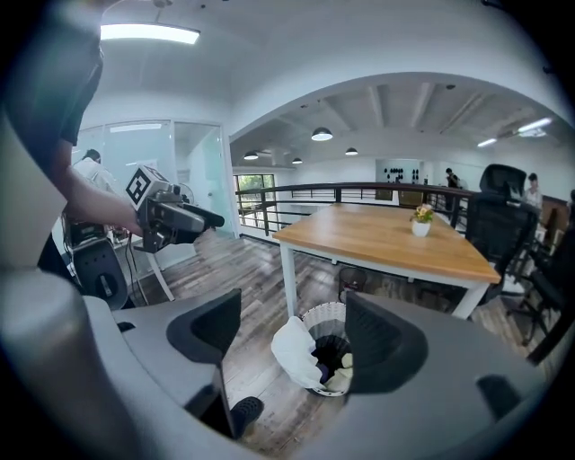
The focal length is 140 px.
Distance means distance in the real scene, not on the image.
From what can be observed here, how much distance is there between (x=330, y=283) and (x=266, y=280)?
689mm

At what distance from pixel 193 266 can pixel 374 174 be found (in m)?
6.78

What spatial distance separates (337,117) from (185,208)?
5.47 m

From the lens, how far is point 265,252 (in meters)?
2.06

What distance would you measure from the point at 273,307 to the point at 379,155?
6.44 m

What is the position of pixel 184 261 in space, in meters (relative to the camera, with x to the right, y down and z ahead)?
(-1.728, 0.565, 1.882)

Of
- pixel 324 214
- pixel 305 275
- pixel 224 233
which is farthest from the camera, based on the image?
pixel 224 233

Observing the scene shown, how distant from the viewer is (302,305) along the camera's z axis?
109.4 centimetres

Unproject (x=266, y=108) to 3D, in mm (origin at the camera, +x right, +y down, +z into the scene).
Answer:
(-342, -1788, 1626)

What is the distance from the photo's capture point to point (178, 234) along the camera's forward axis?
0.772ft

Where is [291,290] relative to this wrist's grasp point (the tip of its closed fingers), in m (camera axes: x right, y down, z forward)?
(0.021, 0.335, 0.684)

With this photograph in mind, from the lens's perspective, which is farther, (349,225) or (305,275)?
(305,275)

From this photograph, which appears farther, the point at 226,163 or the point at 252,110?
the point at 226,163

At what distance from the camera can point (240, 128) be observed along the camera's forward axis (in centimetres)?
206.0

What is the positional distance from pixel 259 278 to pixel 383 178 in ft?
22.59

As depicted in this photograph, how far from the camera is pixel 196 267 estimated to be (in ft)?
5.69

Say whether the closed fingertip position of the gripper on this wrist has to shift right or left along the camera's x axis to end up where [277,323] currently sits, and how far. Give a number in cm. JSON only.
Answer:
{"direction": "left", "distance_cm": 8.8}

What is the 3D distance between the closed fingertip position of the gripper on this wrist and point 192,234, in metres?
0.24

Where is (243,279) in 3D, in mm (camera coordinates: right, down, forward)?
(-537, 606, 1474)

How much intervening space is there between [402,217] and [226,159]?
278.5 centimetres

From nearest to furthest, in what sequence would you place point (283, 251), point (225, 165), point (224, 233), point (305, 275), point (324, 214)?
point (283, 251) < point (324, 214) < point (305, 275) < point (225, 165) < point (224, 233)

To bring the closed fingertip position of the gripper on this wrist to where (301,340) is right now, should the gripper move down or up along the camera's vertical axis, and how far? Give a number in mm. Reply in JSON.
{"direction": "down", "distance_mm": 391}

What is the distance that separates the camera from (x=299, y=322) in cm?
51.3

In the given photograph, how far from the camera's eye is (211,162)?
2.52 m

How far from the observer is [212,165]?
253.6cm

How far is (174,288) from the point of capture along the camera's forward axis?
127.8cm

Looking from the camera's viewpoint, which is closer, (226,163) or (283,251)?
(283,251)
